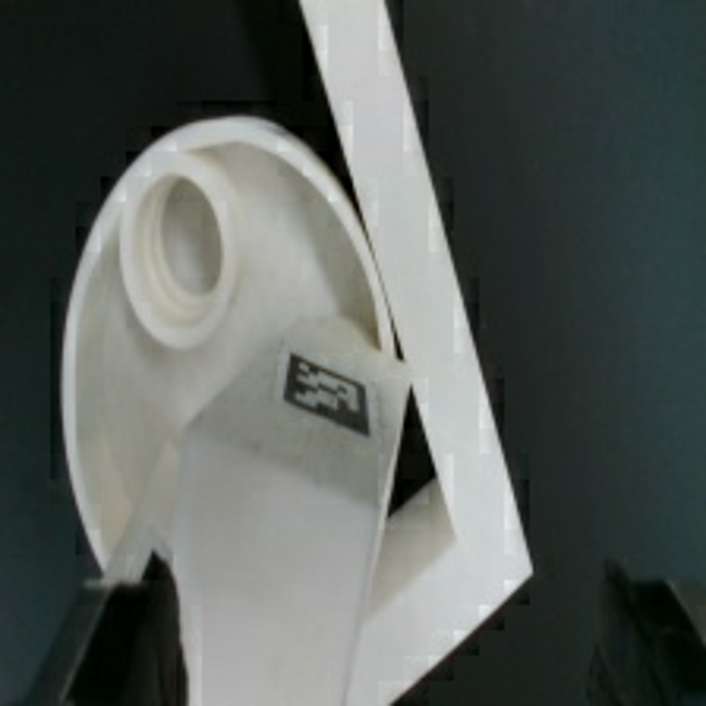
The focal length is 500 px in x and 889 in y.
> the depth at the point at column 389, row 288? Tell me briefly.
Somewhere near 148 millimetres.
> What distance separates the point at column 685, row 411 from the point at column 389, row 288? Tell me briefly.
Roughly 128 millimetres.
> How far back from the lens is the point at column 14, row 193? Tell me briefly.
About 165 millimetres.
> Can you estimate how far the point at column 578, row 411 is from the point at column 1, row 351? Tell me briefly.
Approximately 209 millimetres.
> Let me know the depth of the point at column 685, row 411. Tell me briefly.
About 194 millimetres from the camera.
